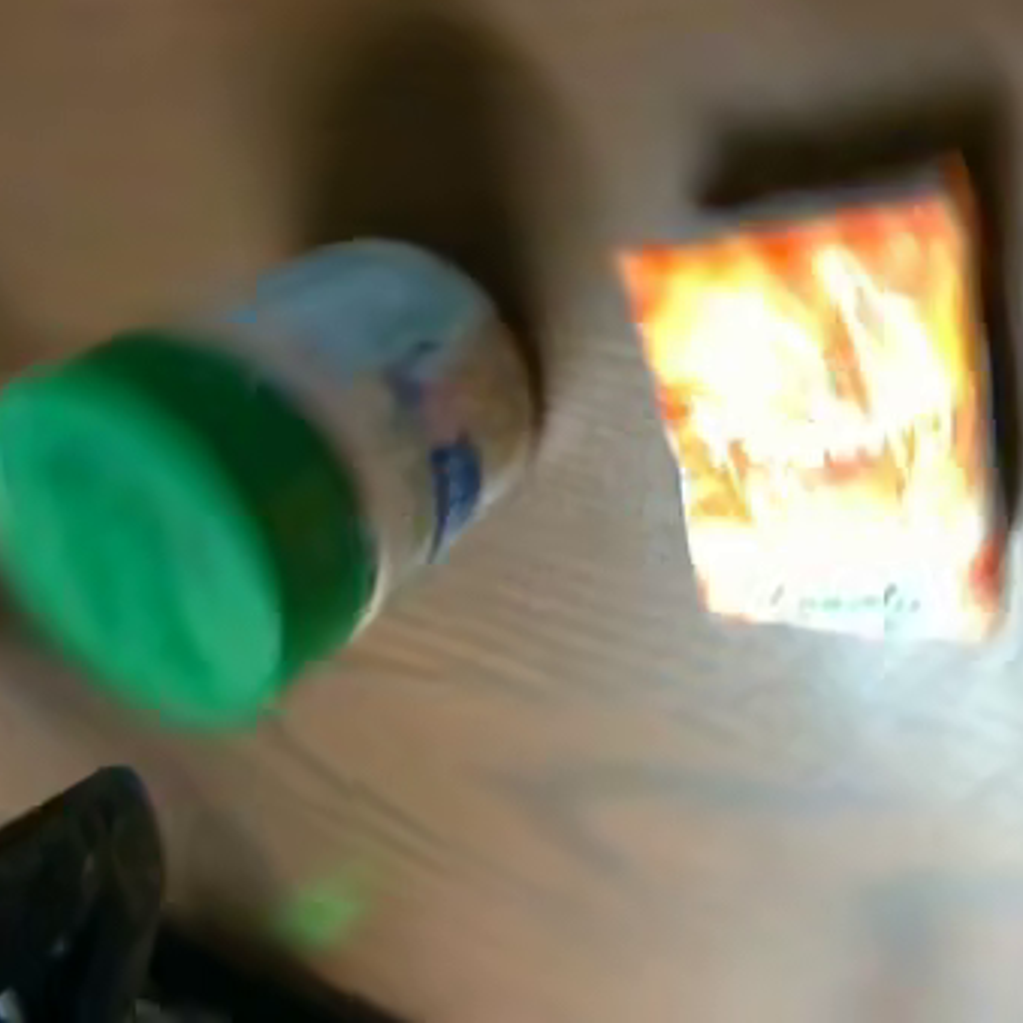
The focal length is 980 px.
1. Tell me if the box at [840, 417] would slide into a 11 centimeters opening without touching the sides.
yes
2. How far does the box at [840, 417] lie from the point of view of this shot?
roughly 152 millimeters
